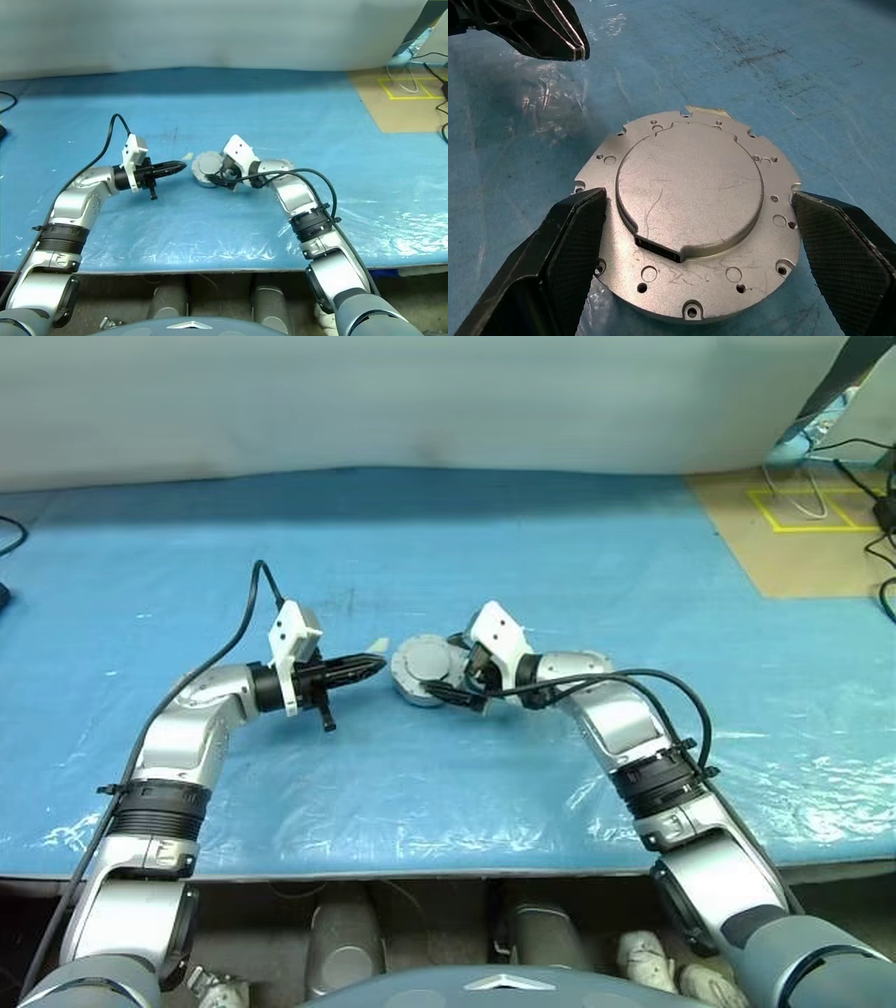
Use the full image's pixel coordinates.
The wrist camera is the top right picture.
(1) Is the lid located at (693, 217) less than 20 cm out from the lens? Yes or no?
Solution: yes
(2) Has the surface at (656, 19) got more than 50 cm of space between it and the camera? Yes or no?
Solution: no
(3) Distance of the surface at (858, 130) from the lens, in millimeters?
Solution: 193 mm
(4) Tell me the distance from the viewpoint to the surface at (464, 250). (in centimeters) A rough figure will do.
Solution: 13 cm
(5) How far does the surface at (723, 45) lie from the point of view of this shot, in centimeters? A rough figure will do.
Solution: 26 cm
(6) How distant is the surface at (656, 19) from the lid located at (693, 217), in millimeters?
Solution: 269 mm
